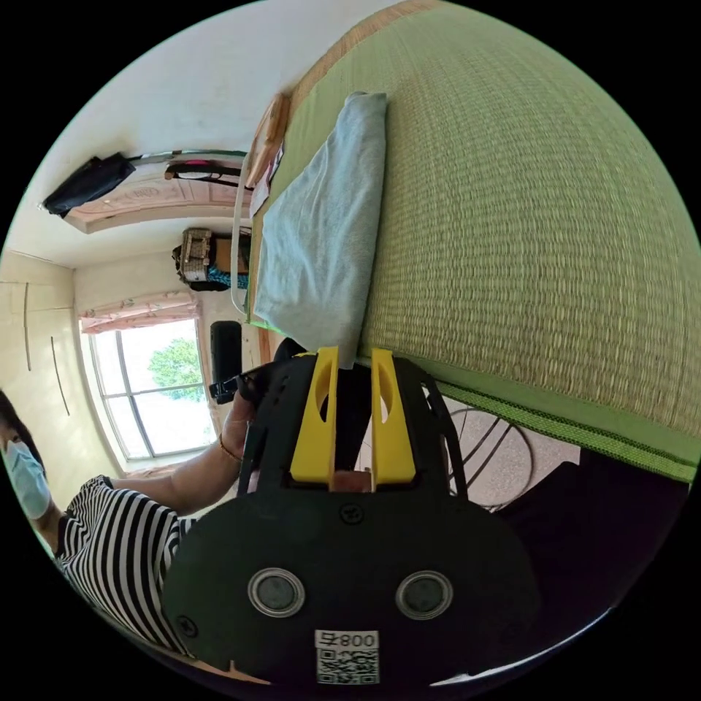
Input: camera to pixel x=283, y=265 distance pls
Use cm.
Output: 38.7 centimeters.
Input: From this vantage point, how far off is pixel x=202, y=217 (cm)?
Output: 156.2 centimeters.
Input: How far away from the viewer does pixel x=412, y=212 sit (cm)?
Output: 17.7 centimeters.
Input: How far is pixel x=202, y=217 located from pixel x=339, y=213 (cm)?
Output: 249.6 centimeters.
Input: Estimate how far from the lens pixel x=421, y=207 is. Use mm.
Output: 166 millimeters.
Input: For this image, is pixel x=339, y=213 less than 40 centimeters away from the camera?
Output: Yes.
